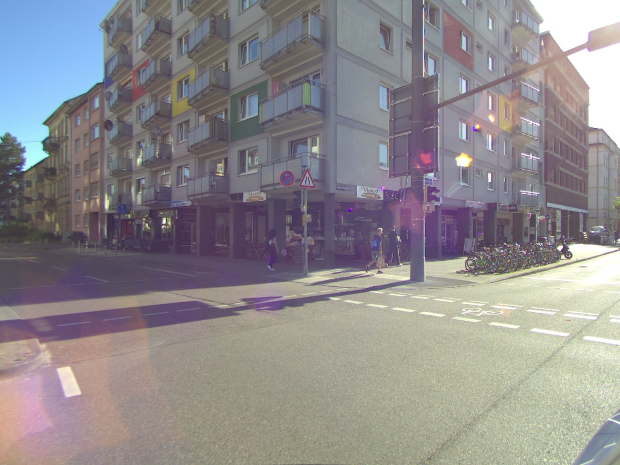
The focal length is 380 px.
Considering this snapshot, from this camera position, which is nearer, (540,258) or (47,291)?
(47,291)

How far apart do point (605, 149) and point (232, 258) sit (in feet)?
218

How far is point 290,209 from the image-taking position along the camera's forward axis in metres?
22.3

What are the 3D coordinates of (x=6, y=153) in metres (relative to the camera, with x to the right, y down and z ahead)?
(-43.67, -10.93, 55.48)

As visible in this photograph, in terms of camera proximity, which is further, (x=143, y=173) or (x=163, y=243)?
(x=143, y=173)

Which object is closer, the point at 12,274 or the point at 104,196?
the point at 12,274

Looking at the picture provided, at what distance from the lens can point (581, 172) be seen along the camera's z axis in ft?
156

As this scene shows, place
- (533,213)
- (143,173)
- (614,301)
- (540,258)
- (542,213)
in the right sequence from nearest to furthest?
(614,301) < (540,258) < (143,173) < (533,213) < (542,213)

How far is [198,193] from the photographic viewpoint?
23902mm

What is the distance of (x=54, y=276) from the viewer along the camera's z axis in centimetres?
1414

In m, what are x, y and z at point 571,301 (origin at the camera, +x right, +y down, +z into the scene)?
(6.06, 1.53, 8.89)

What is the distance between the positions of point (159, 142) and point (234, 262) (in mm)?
12238

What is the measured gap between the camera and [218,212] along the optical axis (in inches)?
1071

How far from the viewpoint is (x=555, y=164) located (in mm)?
38985

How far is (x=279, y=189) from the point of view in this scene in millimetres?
17534

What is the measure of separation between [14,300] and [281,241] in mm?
11616

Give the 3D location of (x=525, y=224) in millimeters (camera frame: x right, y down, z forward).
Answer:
(18579, -668, 33066)

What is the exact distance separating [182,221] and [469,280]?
20.4 m

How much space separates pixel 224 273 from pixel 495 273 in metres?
10.5

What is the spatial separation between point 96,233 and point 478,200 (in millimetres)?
37069

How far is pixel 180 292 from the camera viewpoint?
10318 mm

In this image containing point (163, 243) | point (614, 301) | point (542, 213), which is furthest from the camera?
point (542, 213)

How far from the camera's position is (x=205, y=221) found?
79.7 feet
